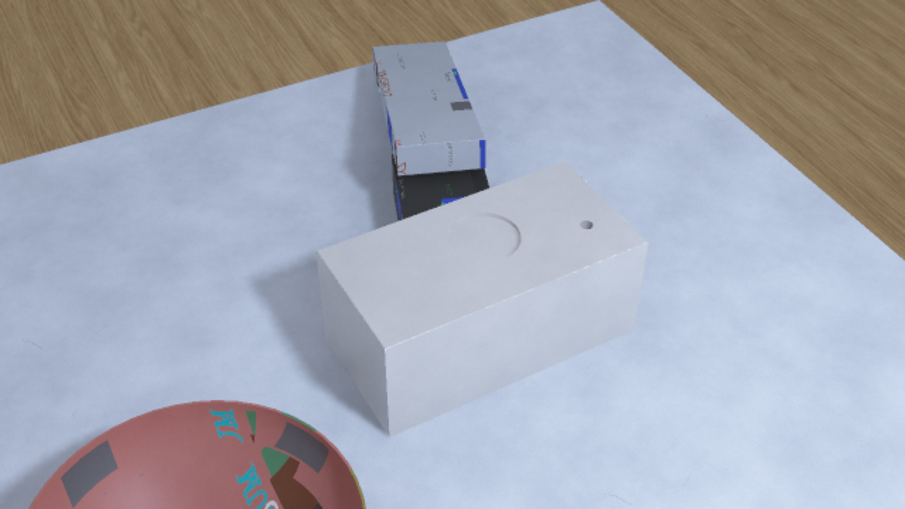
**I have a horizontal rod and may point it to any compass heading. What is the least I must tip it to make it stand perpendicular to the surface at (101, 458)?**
25°.

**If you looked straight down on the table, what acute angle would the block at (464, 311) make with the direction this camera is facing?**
60°.

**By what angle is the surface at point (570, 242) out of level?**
0°.

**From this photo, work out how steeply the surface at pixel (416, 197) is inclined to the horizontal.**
0°.

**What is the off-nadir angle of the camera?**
47°.

